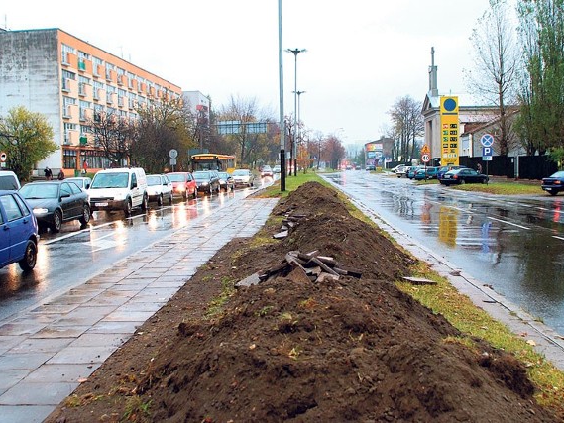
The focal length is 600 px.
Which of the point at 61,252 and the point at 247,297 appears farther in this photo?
the point at 61,252

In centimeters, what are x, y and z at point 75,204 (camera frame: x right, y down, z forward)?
(-688, -23, 1988)

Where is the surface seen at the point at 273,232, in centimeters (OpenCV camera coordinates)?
(-23, 53, 1526)

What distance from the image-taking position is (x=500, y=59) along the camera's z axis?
52953 millimetres

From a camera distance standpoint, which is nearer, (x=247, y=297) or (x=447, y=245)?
(x=247, y=297)

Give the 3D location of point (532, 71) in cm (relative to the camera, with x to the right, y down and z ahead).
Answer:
(1934, -1078, 4595)

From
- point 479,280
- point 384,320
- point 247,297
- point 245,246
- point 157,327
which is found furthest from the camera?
point 245,246

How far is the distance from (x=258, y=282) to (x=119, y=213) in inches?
813

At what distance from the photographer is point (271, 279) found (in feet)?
21.6

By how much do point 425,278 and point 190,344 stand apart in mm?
5495

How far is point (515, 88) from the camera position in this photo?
50.1m

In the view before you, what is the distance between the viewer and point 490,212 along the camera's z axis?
78.7 ft

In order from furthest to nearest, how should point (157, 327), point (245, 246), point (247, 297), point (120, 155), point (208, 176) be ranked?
point (120, 155)
point (208, 176)
point (245, 246)
point (157, 327)
point (247, 297)

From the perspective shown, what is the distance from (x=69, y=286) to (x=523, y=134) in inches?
1817

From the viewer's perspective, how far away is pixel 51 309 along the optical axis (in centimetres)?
807

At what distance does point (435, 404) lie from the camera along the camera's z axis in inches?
132

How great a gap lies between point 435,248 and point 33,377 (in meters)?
10.4

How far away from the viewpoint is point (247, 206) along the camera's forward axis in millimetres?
28095

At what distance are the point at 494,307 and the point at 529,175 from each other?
46259 mm

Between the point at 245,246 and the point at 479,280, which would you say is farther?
the point at 245,246

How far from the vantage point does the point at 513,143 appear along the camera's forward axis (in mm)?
58076

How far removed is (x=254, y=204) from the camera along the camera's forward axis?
29.3 meters

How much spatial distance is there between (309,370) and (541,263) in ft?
30.6
